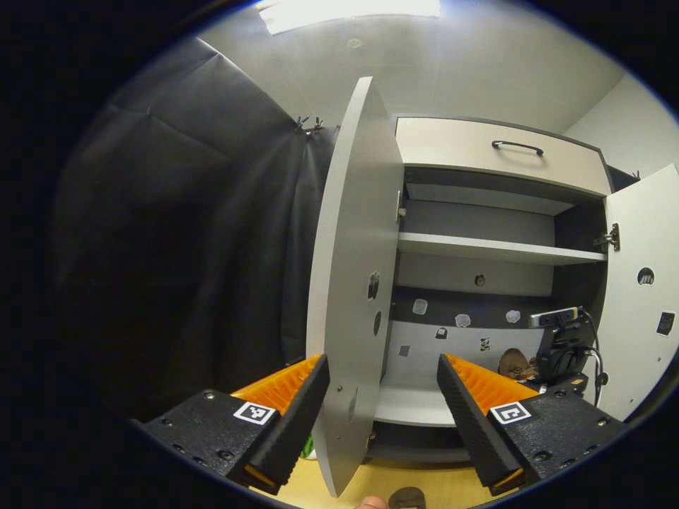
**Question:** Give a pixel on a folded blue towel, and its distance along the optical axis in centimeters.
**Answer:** I don't see a folded blue towel.

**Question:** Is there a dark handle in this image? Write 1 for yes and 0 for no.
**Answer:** 1

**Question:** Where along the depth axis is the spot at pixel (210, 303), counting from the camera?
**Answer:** 54.2 cm, roughly.

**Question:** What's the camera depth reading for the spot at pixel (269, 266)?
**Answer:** Approximately 75.9 cm.

